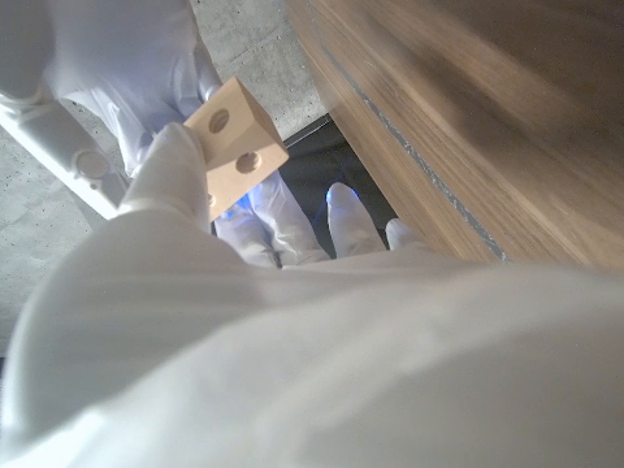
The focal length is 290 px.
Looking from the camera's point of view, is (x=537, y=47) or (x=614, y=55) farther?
(x=537, y=47)

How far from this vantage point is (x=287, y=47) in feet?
2.284

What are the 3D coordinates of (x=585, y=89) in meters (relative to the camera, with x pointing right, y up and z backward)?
(0.107, 0.052, -0.117)

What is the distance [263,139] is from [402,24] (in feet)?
0.537

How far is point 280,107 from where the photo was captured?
798 millimetres

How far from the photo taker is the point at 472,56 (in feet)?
0.548

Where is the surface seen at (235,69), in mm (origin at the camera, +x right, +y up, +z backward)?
(-180, 354, -686)

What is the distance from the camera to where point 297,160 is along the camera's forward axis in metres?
0.774

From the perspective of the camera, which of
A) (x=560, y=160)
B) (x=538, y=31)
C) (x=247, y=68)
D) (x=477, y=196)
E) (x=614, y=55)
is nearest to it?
(x=614, y=55)

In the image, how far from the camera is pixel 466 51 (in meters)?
0.170

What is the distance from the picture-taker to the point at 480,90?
0.175 m

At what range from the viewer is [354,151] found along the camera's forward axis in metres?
0.675

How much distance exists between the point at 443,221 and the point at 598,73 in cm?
24.3

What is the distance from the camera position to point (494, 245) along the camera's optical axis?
0.252 m

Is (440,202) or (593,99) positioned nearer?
(593,99)

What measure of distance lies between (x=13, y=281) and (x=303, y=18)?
3.592ft

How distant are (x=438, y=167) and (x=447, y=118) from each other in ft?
0.210

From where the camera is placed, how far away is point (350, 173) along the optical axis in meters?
0.680

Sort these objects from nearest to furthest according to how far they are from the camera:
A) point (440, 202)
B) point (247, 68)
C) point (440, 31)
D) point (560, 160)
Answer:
1. point (560, 160)
2. point (440, 31)
3. point (440, 202)
4. point (247, 68)

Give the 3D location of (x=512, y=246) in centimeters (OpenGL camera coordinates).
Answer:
(15.4, -0.9, -22.4)

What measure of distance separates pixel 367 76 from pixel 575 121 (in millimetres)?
264

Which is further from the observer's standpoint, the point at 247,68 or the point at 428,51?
the point at 247,68

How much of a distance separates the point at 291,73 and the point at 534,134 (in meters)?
0.696
